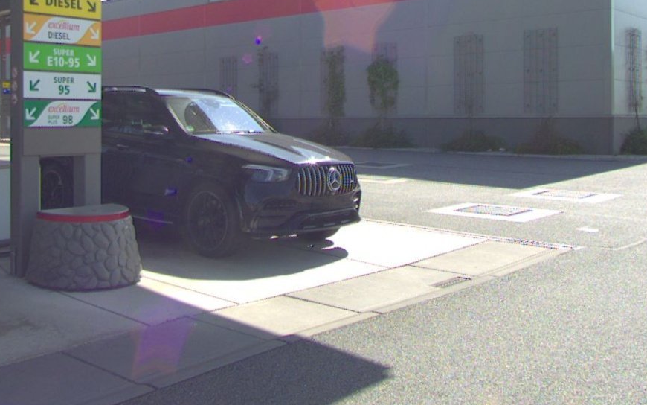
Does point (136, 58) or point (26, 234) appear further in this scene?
point (136, 58)

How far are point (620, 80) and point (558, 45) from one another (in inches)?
77.2

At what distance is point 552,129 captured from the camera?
78.4ft

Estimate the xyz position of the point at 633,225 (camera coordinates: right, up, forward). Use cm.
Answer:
(401, -24, 1062)

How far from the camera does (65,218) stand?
239 inches

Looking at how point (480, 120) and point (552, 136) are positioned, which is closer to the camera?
point (552, 136)

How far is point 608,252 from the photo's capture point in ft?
28.3

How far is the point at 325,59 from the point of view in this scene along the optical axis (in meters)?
28.8

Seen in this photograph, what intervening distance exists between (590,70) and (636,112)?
87.9 inches

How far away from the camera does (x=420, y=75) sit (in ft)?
87.0

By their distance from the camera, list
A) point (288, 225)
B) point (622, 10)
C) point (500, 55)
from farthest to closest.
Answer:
point (500, 55), point (622, 10), point (288, 225)

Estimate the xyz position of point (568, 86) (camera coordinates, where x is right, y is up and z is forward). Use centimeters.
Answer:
(730, 344, 2356)

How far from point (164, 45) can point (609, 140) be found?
66.7ft

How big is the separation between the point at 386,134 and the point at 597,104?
6755 millimetres

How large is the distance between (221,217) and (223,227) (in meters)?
0.12

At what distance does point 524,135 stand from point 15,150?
66.5ft

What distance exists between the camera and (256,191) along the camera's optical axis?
7.37m

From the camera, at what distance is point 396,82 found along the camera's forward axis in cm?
2693

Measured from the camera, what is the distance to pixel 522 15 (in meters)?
24.1

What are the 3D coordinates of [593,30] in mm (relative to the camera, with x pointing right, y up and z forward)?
(7856, 4966, 22976)

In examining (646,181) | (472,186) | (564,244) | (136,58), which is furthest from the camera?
(136,58)

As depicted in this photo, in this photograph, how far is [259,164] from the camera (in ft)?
24.6

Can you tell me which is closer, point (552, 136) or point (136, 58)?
point (552, 136)
